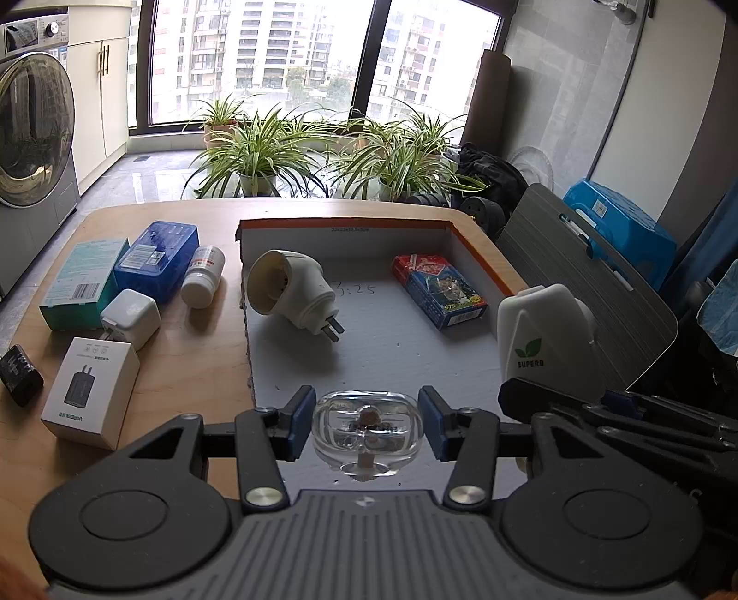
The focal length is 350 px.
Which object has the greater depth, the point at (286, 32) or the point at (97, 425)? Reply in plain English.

The point at (286, 32), by depth.

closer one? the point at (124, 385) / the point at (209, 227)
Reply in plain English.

It looks like the point at (124, 385) is nearer.

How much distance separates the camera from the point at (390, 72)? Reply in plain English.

It's about 58.7 in away.

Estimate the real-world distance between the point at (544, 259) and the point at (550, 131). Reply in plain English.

I'd say 34.6 in.

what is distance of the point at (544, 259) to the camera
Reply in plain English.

It's 31.2 in away.

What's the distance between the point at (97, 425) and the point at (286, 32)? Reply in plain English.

Straight line: 72.8 in.

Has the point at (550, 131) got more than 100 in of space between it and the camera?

No

